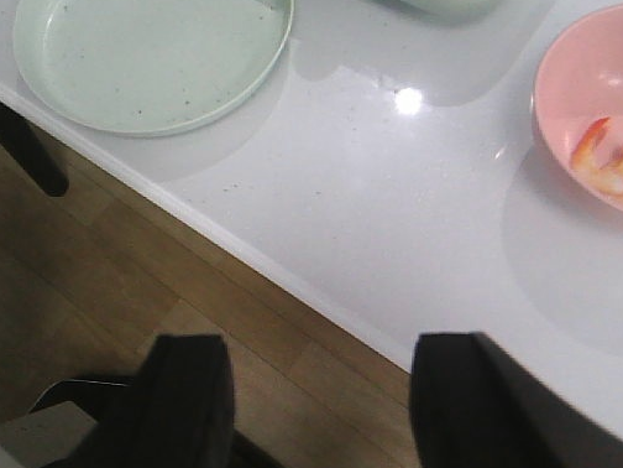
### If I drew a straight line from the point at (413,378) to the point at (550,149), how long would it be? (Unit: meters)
~0.223 m

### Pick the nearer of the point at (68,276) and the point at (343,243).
the point at (343,243)

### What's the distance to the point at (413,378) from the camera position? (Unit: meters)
~0.114 m

